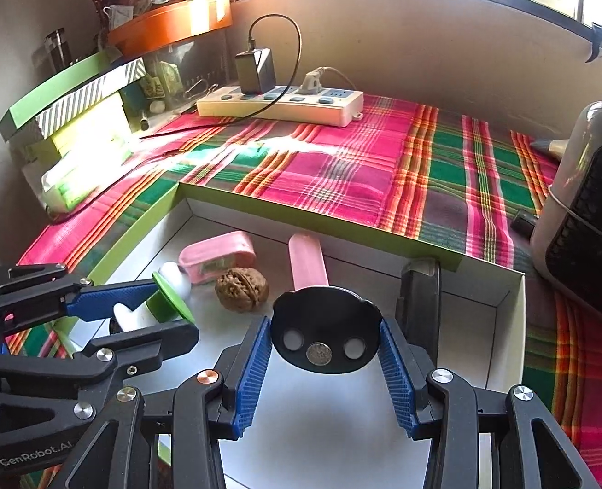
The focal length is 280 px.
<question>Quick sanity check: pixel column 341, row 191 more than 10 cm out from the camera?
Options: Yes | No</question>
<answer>Yes</answer>
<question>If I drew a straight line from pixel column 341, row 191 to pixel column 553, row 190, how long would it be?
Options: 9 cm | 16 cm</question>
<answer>16 cm</answer>
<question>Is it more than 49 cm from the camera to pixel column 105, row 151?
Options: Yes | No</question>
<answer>No</answer>
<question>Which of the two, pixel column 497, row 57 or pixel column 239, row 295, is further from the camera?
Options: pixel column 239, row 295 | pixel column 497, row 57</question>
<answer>pixel column 497, row 57</answer>
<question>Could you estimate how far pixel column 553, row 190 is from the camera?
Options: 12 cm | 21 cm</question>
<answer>12 cm</answer>
